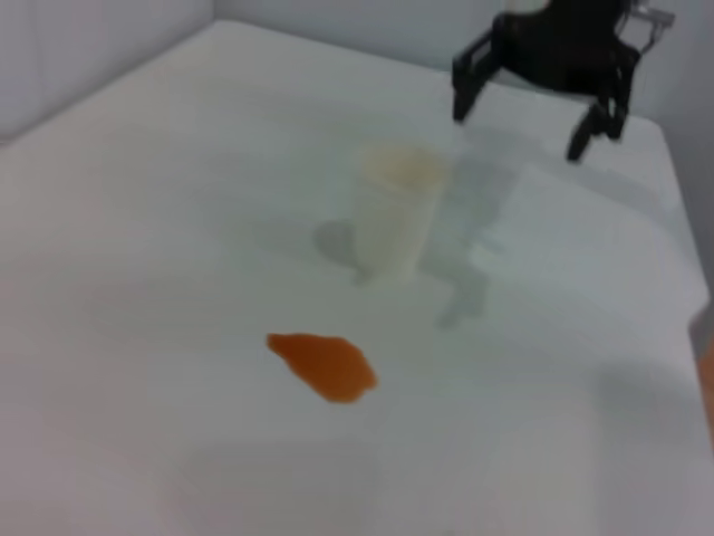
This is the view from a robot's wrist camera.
The estimated depth of the spot at (474, 456) from the camera is 38.5 centimeters.
The spot at (451, 39) is farther from the camera than the spot at (404, 280) by 35.5 centimeters.
The offset in depth of the spot at (369, 262) relative to the spot at (144, 447) is 15.3 centimeters.
The distance from the camera to the spot at (55, 446) is 34.9 centimeters.
The camera sees the spot at (230, 472) at a depth of 35.1 centimeters.
Measured in 3D, the distance from the spot at (474, 456) to the spot at (55, 446) is 22.4 centimeters.
